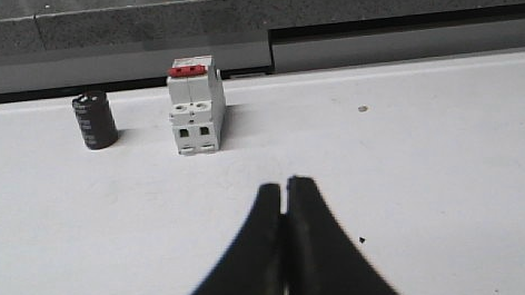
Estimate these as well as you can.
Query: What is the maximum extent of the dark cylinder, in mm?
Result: 52
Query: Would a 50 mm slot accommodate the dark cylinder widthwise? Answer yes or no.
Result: Yes
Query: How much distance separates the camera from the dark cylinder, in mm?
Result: 480
